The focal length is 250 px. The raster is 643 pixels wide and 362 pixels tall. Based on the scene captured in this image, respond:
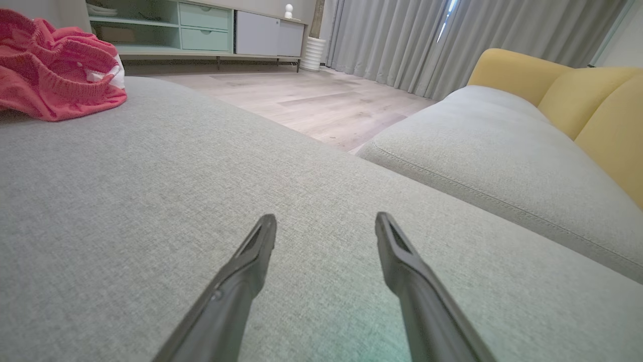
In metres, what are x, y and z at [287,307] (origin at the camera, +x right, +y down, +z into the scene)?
(-0.016, 0.050, 0.114)

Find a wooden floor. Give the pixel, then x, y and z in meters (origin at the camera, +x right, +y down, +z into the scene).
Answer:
(301, 101), at (-0.154, -0.757, 1.879)

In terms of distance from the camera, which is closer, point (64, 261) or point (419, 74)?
point (64, 261)

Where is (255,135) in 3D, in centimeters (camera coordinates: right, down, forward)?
(-7.6, -7.5, 28.4)

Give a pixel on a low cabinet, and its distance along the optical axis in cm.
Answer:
[201,25], 176.7 cm

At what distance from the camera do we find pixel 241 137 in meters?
0.268

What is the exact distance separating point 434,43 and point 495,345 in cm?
366.7

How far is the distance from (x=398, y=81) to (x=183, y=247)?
3720 mm

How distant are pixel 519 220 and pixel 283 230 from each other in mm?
388

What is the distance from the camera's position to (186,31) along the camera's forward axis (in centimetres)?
170.4

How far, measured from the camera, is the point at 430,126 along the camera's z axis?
54.7cm

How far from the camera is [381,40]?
3.234 m

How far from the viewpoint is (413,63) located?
10.259ft

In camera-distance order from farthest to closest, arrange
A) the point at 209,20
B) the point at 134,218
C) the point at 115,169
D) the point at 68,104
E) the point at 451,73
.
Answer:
the point at 451,73 > the point at 209,20 > the point at 68,104 > the point at 115,169 > the point at 134,218

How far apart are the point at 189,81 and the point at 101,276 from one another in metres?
2.040

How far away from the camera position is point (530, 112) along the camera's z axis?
1.236 m

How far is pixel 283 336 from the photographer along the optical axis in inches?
4.10

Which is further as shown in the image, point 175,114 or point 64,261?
point 175,114

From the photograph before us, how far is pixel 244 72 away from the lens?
2313 millimetres
